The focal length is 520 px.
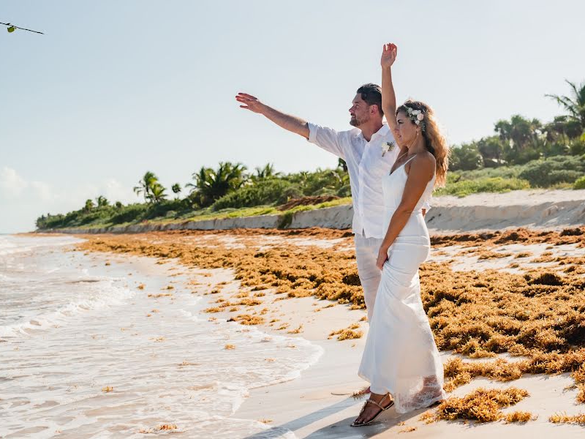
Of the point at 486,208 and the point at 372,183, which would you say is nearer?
the point at 372,183

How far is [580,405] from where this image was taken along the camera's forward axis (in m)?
3.05

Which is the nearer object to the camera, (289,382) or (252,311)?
(289,382)

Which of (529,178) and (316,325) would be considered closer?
(316,325)

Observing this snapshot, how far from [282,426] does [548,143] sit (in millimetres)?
49907

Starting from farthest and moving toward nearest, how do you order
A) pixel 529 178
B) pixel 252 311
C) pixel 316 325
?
pixel 529 178, pixel 252 311, pixel 316 325

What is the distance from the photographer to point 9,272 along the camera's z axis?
17.1m

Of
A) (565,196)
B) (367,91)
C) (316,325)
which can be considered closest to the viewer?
(367,91)

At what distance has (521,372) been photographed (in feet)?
12.5

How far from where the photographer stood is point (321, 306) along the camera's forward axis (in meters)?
7.48

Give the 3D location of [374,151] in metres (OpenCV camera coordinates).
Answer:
(0.56, -0.47, 3.58)

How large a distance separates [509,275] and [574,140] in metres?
40.0

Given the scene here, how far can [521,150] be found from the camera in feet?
164

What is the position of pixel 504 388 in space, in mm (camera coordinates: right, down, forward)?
(1426, 1137, 3525)

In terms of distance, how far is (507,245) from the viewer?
11515 mm

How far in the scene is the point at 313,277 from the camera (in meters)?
9.69

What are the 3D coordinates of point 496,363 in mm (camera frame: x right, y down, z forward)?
(1560, 1097, 4008)

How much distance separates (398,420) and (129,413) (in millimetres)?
1880

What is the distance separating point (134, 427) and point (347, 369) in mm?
1914

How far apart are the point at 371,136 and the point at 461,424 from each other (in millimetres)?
1916

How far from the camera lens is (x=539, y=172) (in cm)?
2915

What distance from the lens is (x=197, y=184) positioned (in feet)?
178

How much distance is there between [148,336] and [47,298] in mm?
4760
